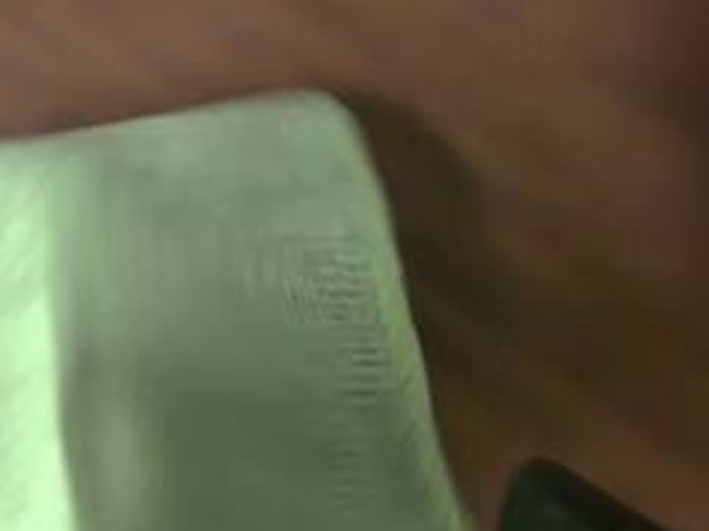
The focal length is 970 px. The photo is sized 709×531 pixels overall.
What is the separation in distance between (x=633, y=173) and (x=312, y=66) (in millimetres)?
67

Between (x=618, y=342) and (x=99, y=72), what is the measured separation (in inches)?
4.52

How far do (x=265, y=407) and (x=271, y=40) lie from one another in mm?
74

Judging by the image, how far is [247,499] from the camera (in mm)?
172

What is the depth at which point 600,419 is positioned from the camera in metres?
0.202

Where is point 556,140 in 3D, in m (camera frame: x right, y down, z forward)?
(0.039, -0.025, 0.205)

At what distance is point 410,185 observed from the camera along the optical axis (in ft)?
0.652

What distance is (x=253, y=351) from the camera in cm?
17.6

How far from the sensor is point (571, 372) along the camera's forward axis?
0.661 ft

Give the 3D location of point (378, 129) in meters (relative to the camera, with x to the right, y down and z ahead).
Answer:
(0.004, -0.028, 0.199)

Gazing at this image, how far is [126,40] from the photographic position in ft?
0.625

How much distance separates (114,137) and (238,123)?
0.024m

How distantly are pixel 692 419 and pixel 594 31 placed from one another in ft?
0.257

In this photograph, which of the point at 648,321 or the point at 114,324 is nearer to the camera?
the point at 114,324

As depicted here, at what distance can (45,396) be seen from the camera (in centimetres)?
16.6

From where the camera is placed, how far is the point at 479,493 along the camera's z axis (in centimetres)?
19.6

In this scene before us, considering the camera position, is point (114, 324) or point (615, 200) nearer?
point (114, 324)

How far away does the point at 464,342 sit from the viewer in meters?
0.198

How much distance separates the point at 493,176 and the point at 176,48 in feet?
0.225

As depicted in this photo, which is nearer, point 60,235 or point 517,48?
point 60,235

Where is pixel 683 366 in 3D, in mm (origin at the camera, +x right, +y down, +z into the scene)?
(61, 19, 206)
